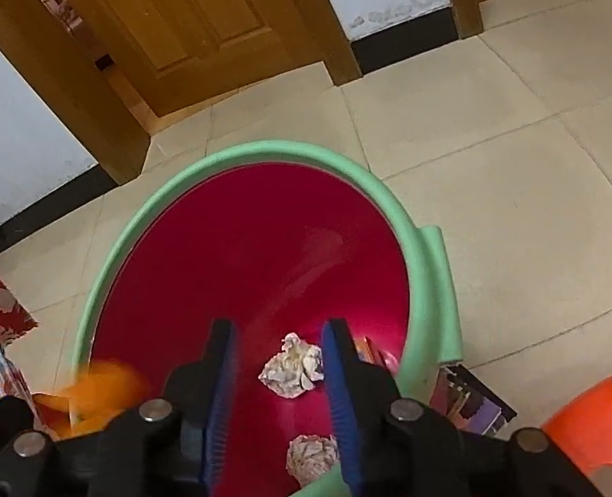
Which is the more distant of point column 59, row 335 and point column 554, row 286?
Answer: Point column 59, row 335.
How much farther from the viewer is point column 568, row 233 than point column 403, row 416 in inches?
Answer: Approximately 24.8in.
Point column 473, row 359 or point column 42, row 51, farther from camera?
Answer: Point column 42, row 51.
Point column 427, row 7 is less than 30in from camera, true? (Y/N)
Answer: N.
